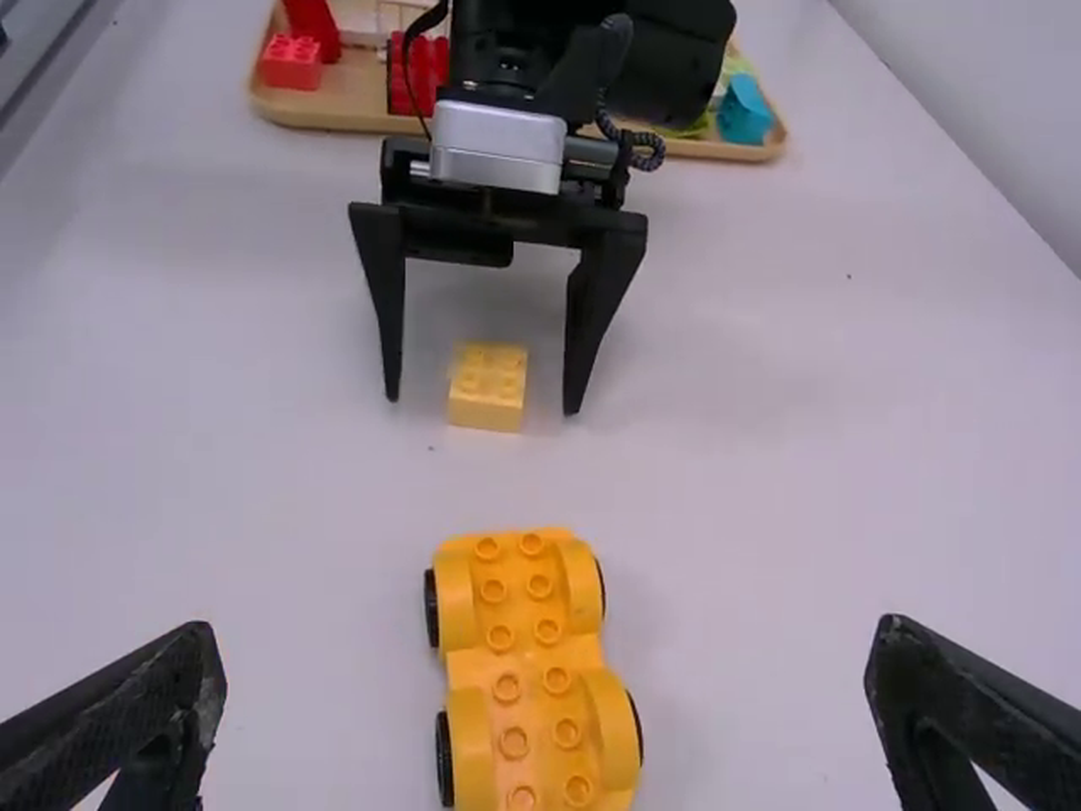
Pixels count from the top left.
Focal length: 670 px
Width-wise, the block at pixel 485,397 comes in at 0.032m.
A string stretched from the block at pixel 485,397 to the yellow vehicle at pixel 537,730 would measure 0.137m.
